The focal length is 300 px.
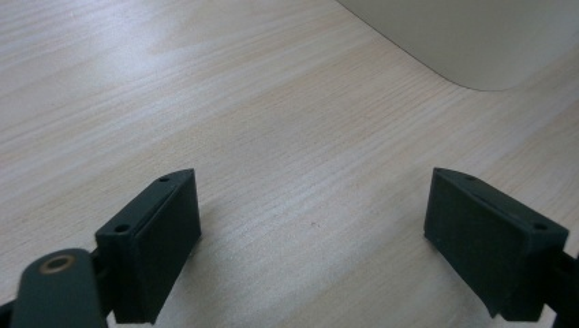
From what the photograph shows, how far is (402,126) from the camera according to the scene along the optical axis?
0.124 meters

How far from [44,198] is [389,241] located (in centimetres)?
12.3

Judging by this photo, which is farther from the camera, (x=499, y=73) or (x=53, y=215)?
(x=499, y=73)

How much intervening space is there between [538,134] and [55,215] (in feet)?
0.624

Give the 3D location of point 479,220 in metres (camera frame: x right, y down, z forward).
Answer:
(0.045, 0.014, 0.069)

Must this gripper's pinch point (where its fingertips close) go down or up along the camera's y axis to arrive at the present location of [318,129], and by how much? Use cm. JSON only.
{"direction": "up", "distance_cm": 2.1}

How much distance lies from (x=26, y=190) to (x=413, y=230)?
139 millimetres

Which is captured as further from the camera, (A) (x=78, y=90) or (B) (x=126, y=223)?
(A) (x=78, y=90)

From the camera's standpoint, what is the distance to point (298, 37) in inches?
5.96

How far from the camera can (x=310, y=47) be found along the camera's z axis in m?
0.148

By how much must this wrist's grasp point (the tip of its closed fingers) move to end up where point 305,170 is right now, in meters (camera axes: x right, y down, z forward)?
(-0.004, -0.004, 0.001)

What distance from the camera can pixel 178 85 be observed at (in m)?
0.134

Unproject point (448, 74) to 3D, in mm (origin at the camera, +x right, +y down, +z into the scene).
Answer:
(74, -41, 135)

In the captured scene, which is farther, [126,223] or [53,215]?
[53,215]

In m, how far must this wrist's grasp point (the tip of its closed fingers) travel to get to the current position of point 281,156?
0.016

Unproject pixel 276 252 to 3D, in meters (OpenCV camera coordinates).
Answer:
(-0.004, 0.029, 0.098)

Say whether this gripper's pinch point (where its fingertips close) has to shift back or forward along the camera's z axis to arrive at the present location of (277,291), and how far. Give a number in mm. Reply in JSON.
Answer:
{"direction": "back", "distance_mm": 21}

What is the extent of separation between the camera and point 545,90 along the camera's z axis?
0.135 metres

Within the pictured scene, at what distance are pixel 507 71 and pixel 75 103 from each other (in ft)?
0.607

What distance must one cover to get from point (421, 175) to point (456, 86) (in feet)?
0.176

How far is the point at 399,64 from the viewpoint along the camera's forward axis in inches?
5.61

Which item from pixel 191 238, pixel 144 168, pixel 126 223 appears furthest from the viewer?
pixel 144 168

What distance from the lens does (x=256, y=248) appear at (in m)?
0.098

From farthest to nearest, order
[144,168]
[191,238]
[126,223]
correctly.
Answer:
[144,168] > [191,238] > [126,223]

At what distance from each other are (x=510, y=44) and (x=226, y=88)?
11.5cm

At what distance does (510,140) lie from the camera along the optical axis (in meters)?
0.121

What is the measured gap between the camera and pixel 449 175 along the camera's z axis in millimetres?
82
